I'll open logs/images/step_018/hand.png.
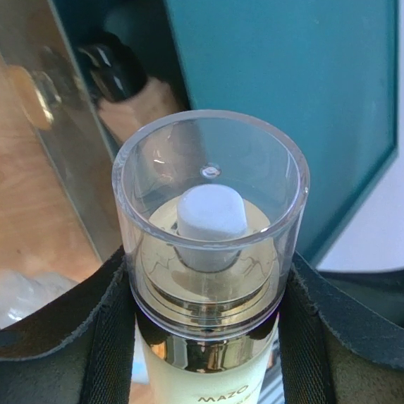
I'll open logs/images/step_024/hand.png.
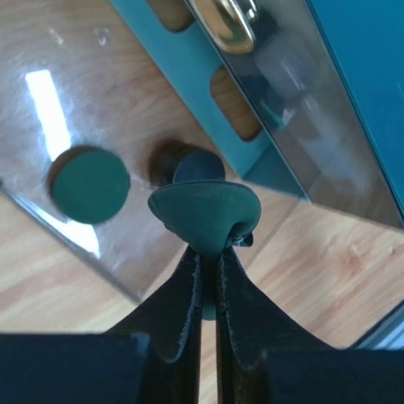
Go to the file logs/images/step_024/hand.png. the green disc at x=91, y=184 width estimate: 0.05 metres.
